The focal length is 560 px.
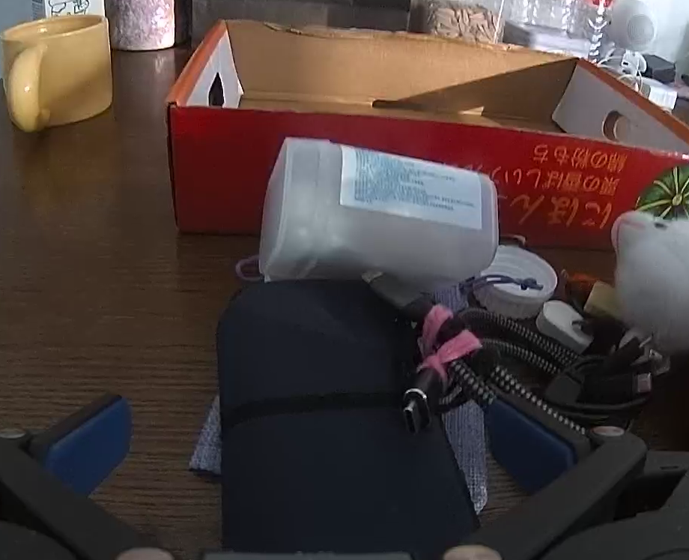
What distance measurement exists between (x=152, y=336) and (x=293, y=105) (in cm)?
28.4

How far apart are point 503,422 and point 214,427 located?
0.105 meters

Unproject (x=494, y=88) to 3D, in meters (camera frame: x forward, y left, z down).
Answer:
(0.467, -0.136, -0.169)

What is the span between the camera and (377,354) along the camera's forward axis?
176 millimetres

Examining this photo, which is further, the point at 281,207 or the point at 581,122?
the point at 581,122

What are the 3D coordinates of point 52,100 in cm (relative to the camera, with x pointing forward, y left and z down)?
(37.3, 22.4, -13.7)

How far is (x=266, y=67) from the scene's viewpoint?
1.443 ft

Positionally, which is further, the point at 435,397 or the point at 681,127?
the point at 681,127

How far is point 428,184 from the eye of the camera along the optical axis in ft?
0.645

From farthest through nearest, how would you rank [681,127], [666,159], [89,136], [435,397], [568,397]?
1. [89,136]
2. [681,127]
3. [666,159]
4. [568,397]
5. [435,397]

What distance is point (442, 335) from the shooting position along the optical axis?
0.176 m

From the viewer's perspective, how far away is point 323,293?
0.198m

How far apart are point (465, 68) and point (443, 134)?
23.9 cm

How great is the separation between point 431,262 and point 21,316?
0.588ft

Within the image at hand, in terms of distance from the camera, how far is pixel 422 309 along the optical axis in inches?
7.24

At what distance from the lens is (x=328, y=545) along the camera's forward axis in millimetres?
127

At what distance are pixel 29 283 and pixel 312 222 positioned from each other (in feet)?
0.508

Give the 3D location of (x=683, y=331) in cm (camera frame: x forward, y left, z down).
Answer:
(18.7, -13.1, 2.1)

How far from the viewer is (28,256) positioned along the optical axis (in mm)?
256

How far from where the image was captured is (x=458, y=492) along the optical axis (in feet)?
0.479

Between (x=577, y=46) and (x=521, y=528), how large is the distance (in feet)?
2.280

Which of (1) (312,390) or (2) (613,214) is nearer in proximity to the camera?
(1) (312,390)

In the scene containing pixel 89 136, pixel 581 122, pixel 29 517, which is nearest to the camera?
pixel 29 517
